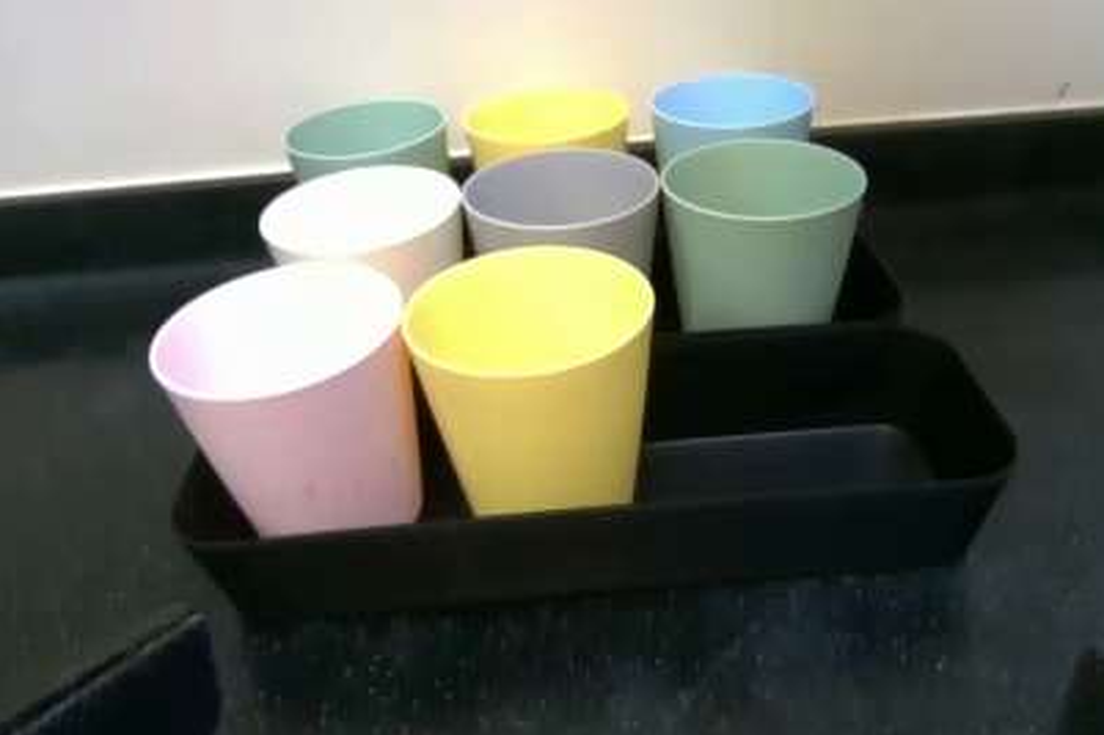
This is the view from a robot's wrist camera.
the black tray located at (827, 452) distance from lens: 33 centimetres.
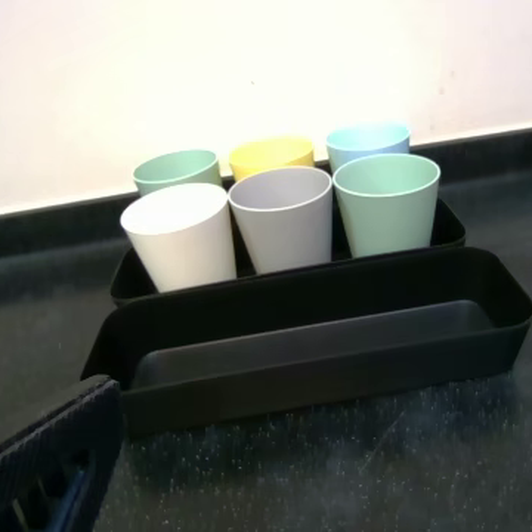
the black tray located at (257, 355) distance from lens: 33 centimetres.
